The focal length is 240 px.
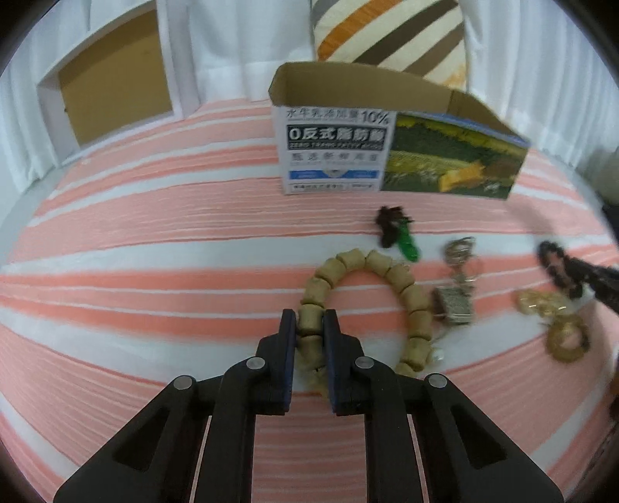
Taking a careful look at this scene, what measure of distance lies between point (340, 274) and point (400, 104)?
0.324m

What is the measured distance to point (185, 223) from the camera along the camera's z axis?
18.5 centimetres

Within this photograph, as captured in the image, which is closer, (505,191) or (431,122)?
(431,122)

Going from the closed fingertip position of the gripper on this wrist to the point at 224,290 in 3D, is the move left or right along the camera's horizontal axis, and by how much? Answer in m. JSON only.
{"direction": "left", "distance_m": 0.052}

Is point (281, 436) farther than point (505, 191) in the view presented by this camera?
No

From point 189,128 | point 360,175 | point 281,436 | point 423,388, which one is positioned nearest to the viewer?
point 423,388

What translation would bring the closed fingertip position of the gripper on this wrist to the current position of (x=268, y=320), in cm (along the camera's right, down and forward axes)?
(-2.2, 0.2, 0.2)

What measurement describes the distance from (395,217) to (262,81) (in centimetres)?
43.8

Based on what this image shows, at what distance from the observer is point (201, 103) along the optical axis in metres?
0.456

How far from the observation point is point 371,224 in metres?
0.183

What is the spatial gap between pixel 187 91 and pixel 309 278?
502mm

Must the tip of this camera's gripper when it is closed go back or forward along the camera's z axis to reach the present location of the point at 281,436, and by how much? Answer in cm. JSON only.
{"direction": "back", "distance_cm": 3.9}

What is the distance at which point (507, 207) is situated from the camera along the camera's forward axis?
21.1 centimetres

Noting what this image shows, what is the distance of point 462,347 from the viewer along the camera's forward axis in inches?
4.59

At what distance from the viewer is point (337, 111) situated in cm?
14.8

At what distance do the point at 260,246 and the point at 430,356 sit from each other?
0.435 feet

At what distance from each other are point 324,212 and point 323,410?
14.4 centimetres

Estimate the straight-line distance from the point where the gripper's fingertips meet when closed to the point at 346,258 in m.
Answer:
0.045

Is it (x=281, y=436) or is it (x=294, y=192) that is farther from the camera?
(x=294, y=192)

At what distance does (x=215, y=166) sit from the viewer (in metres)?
0.245

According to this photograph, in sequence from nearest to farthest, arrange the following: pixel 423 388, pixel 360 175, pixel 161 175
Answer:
pixel 423 388 < pixel 360 175 < pixel 161 175

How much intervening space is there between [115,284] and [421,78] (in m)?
0.460

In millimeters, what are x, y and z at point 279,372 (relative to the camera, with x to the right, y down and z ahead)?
(-10, 41, 77)

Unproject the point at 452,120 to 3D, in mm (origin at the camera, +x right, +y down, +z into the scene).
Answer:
(119, -112, 147)

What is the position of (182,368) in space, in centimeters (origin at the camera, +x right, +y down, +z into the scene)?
(-7.1, 6.3, 11.1)

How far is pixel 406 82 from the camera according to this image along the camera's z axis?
273 millimetres

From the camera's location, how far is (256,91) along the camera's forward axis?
1.362 ft
